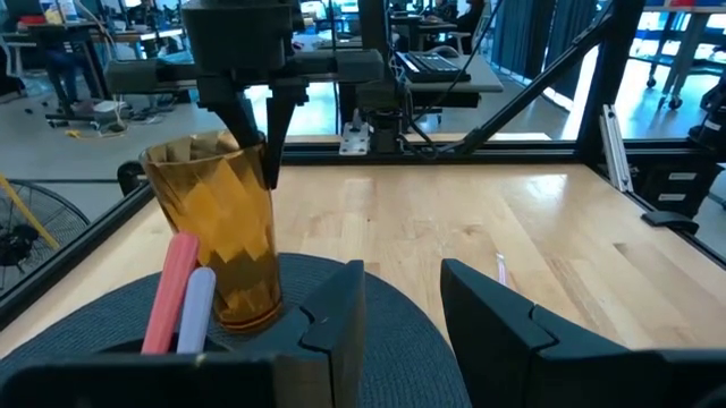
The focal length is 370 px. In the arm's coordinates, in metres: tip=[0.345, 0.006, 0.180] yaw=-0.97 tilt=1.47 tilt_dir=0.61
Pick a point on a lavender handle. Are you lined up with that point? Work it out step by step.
Lavender handle: at (200, 287)
Spot straight below the gripper: below the picture
Error right in the picture ≈ -0.117 m
Error up in the picture ≈ 0.095 m
Picture right, in the arm's axes = (cos(yaw), sin(yaw)) = (cos(-0.97), sin(-0.97)) = (0.565, -0.825)
Picture up, in the arm's axes = (-sin(yaw), cos(yaw)) = (0.825, 0.565)
Move = error right × picture right + error up × picture up = -0.117 × (0.565, -0.825) + 0.095 × (0.825, 0.565) = (0.012, 0.150) m
Goal = tip + move = (0.345, 0.006) + (0.012, 0.150) = (0.357, 0.156) m
Length of the move = √(0.012² + 0.150²) = 0.150 m
Lined up (within 0.02 m)? 0.150 ≥ 0.02, so no
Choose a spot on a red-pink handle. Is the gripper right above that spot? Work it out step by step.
Red-pink handle: at (179, 262)
Spot straight below the gripper: below the picture
Error right in the picture ≈ -0.134 m
Error up in the picture ≈ 0.107 m
Picture right, in the arm's axes = (cos(yaw), sin(yaw)) = (cos(-0.97), sin(-0.97)) = (0.565, -0.825)
Picture up, in the arm's axes = (-sin(yaw), cos(yaw)) = (0.825, 0.565)
Move = error right × picture right + error up × picture up = -0.134 × (0.565, -0.825) + 0.107 × (0.825, 0.565) = (0.013, 0.171) m
Goal = tip + move = (0.345, 0.006) + (0.013, 0.171) = (0.358, 0.177) m
Length of the move = √(0.013² + 0.171²) = 0.171 m
Lined up (within 0.02 m)? 0.171 ≥ 0.02, so no
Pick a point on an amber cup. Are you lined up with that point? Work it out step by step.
Amber cup: at (202, 171)
Spot straight below the gripper: below the picture
Error right in the picture ≈ -0.120 m
Error up in the picture ≈ 0.137 m
Picture right, in the arm's axes = (cos(yaw), sin(yaw)) = (cos(-0.97), sin(-0.97)) = (0.565, -0.825)
Picture up, in the arm's axes = (-sin(yaw), cos(yaw)) = (0.825, 0.565)
Move = error right × picture right + error up × picture up = -0.120 × (0.565, -0.825) + 0.137 × (0.825, 0.565) = (0.045, 0.176) m
Goal = tip + move = (0.345, 0.006) + (0.045, 0.176) = (0.390, 0.182) m
Length of the move = √(0.045² + 0.176²) = 0.182 m
Lined up (within 0.02 m)? 0.182 ≥ 0.02, so no
